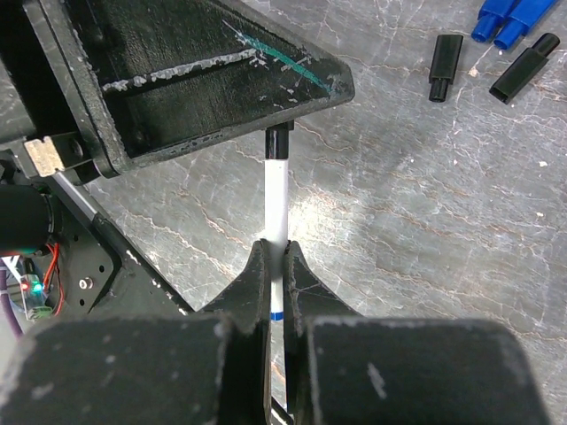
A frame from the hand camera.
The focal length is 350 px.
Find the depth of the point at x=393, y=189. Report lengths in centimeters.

It's roughly 20.4 centimeters from the lens.

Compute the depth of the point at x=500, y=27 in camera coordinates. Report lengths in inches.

7.1 inches.

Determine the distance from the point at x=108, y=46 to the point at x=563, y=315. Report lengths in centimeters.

approx 23.0 centimeters

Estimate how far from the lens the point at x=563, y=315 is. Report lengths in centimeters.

Around 17.4 centimeters.

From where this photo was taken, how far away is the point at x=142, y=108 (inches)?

Depth: 4.2 inches.

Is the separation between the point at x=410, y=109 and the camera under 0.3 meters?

yes

